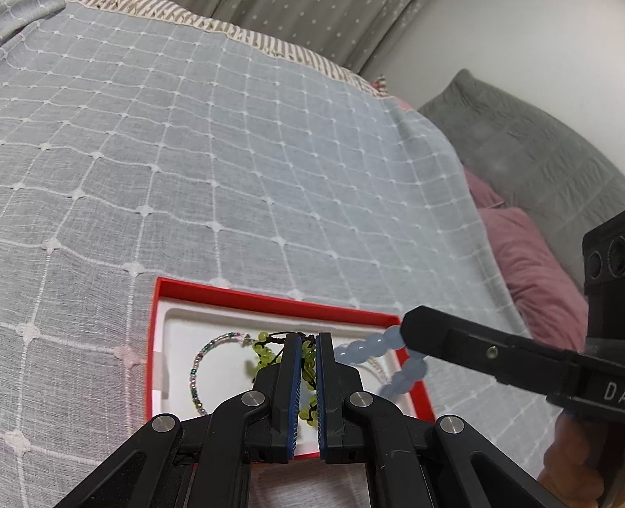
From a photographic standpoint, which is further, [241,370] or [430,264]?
[430,264]

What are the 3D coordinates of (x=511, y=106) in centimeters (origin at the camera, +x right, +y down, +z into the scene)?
(95.9, -75.3, 98.8)

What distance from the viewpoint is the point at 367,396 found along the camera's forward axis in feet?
0.255

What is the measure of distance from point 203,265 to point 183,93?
41.1 cm

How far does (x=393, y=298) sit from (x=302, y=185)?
0.219m

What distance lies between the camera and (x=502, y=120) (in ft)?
3.324

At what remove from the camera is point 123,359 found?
14.0cm

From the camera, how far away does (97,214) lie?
192mm

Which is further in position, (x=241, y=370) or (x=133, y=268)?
(x=133, y=268)

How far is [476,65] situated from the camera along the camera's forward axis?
1.224 m

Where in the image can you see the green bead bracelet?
(308,362)

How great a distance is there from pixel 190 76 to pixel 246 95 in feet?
0.433

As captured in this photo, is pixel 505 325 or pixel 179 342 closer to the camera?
pixel 179 342

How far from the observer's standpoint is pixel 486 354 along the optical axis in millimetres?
89

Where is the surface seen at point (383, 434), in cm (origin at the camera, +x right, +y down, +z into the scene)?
(1.8, 4.5, 6.3)

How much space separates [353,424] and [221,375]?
0.091m

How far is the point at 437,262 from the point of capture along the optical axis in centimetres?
49.9

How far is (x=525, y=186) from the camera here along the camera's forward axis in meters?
0.876
